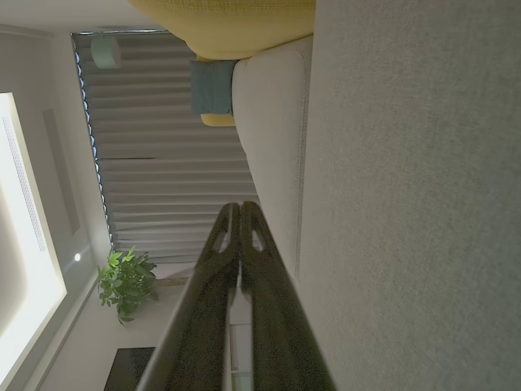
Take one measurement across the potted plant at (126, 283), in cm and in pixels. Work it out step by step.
Real size ≈ 72.3 cm
Opposite edges: (124, 256), (130, 320)
Size in pixels = √((130 − 124)² + (320 − 256)²) = 64 px
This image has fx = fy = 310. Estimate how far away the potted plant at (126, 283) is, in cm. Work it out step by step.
Depth = focal length × real size ÷ size in pixels = 310 × 72.3 ÷ 64 = 350.2 cm
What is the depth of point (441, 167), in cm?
15.8
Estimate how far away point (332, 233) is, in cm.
30.8
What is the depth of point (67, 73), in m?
3.532
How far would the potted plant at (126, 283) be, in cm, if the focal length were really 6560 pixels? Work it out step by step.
Depth = focal length × real size ÷ size in pixels = 6560 × 72.3 ÷ 64 = 7410.8 cm
